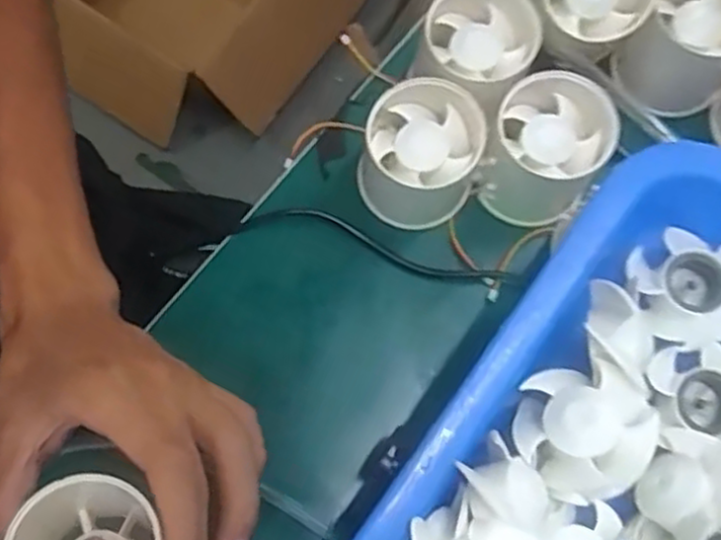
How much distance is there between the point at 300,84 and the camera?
4.043 ft

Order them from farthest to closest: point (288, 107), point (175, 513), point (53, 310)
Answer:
point (288, 107) > point (53, 310) > point (175, 513)

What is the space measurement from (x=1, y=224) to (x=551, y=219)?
0.869 ft

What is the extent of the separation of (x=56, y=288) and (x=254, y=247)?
97mm

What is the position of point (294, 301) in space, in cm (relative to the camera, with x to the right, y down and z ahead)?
(-3.3, 1.6, 36.1)

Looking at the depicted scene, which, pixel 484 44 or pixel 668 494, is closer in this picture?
pixel 668 494

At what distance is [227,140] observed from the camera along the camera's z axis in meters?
1.14

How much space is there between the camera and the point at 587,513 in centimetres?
26.1

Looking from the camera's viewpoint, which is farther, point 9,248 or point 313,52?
point 313,52

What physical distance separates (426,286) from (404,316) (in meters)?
0.02

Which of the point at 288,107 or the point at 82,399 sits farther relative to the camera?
the point at 288,107

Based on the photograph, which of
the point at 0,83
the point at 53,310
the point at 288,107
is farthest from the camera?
the point at 288,107

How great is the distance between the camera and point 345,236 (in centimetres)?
36.7

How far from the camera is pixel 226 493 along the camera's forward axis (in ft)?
0.88

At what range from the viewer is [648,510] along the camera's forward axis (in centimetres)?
25.2

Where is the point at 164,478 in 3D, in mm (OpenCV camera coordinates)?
(-68, 72, 245)

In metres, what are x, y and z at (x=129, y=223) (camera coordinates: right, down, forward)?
(-0.169, -0.034, 0.528)

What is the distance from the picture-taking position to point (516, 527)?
0.23 meters

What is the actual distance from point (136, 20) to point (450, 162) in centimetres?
104.5

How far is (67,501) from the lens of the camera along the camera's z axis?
0.851 ft

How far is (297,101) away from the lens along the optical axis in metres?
1.22

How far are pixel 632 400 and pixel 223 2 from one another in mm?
1169

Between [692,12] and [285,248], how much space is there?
22.0 cm
